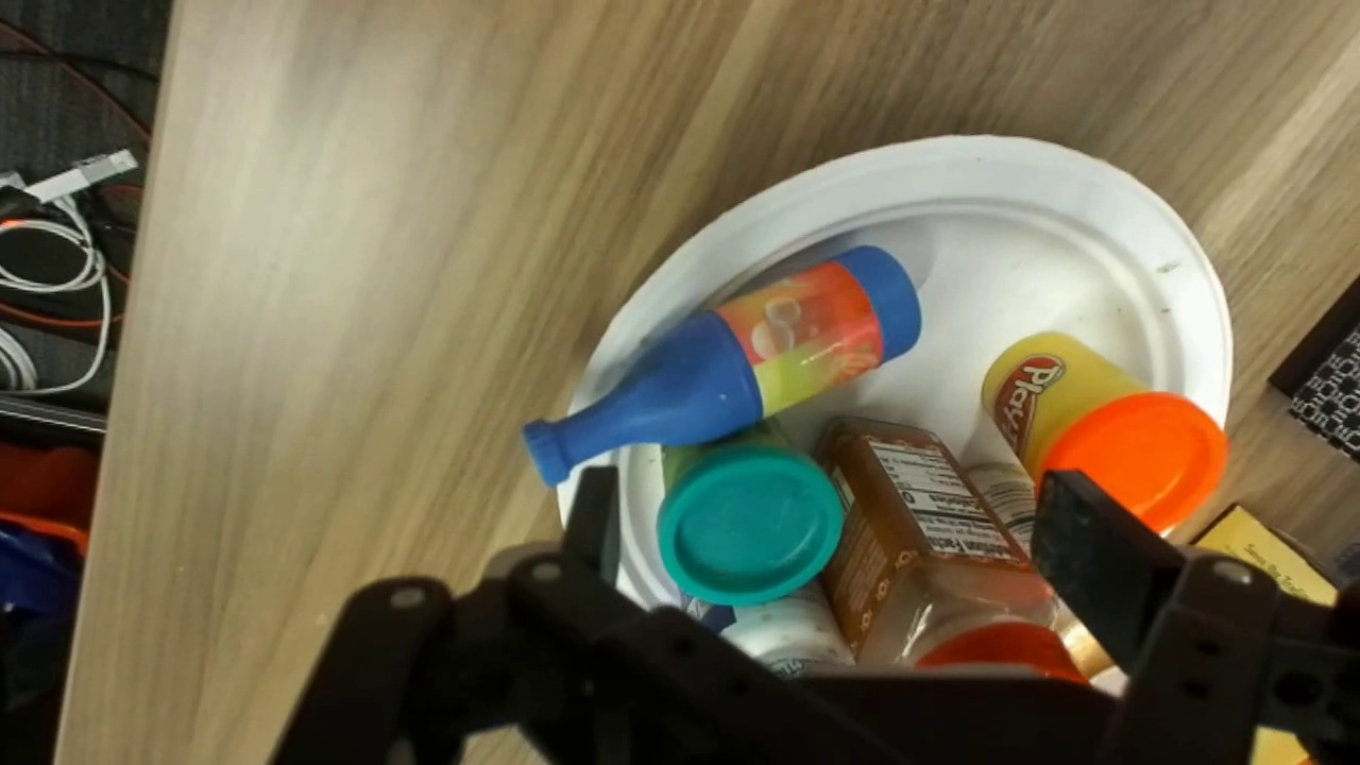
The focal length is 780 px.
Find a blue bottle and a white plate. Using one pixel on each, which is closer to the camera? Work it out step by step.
Blue bottle: pixel (804, 333), depth ≈ 20.2 cm
White plate: pixel (1041, 245), depth ≈ 22.9 cm
Depths: 20.2 < 22.9
Closer: blue bottle
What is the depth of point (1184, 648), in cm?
9.1
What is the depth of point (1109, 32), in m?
0.21
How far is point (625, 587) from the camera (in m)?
0.26
